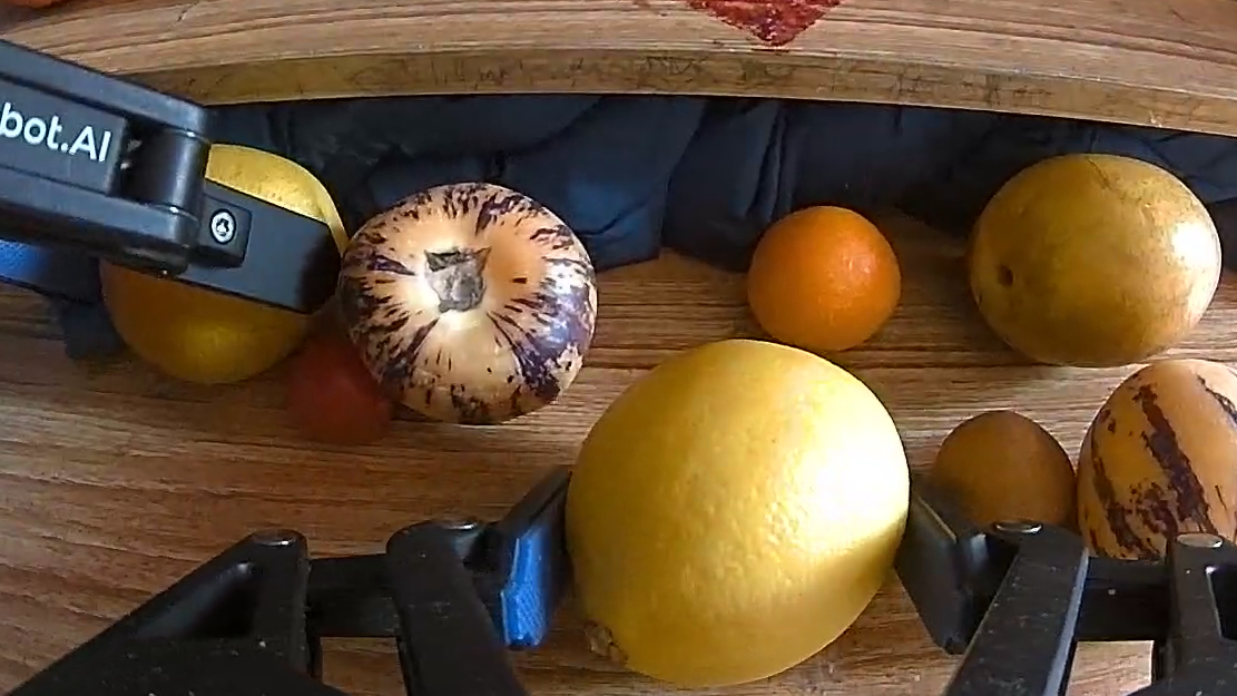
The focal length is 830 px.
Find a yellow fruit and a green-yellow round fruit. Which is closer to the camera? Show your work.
Yellow fruit: at (737, 494), depth ~ 10.8 cm
Green-yellow round fruit: at (1096, 258), depth ~ 16.9 cm
Compare the depths: 10.8 < 16.9
Answer: yellow fruit
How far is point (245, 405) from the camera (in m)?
0.174
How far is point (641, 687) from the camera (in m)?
0.143
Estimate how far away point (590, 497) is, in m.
0.117
